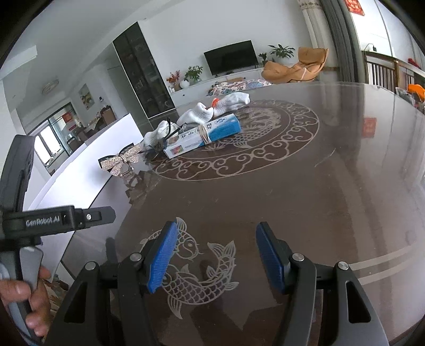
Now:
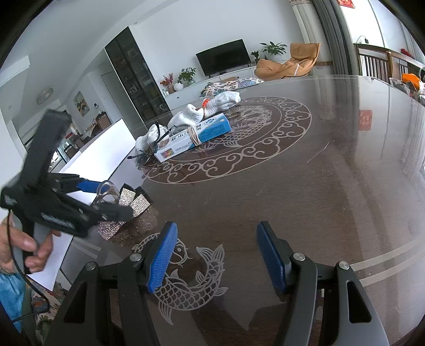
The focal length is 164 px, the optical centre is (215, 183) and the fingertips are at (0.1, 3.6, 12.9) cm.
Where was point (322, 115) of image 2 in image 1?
[328, 121]
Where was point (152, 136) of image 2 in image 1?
[162, 132]
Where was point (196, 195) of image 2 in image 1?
[207, 193]
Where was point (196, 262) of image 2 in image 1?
[207, 257]
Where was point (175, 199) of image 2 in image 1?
[185, 195]
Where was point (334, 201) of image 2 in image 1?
[335, 205]
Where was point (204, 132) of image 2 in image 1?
[215, 131]
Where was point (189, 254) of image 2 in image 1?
[200, 250]
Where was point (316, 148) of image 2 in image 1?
[323, 154]
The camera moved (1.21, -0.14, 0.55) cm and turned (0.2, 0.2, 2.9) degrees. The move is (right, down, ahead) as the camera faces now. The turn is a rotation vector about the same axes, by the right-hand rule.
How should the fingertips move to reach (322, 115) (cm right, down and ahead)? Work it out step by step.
In image 1: (328, 121)
Lens distortion: too large to triangulate
Depth by eye ≈ 22.4 cm
Right of the camera ≈ 18.9 cm
Down from the camera ≈ -11.9 cm
From the fingertips = (right, down, depth) − fingertips = (18.9, -11.9, 22.4) − (0.1, 3.6, 12.9) = (18.8, -15.5, 9.5) cm
Between the fingers? no
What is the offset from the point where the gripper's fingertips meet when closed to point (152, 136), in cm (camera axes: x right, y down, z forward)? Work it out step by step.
In image 1: (162, 132)
Lens distortion: small
With the camera's turn undone = (162, 132) rotated by (-0.2, -0.2, -2.9) degrees = (159, 135)
Shift in x = 159 − 152 = 7 px, too small to triangulate
Depth by eye ≈ 30.3 cm
Right of the camera ≈ -12.6 cm
Down from the camera ≈ -9.2 cm
From the fingertips = (right, down, depth) − fingertips = (-12.6, -9.2, 30.3) − (0.1, 3.6, 12.9) = (-12.7, -12.8, 17.4) cm
Between the fingers? no
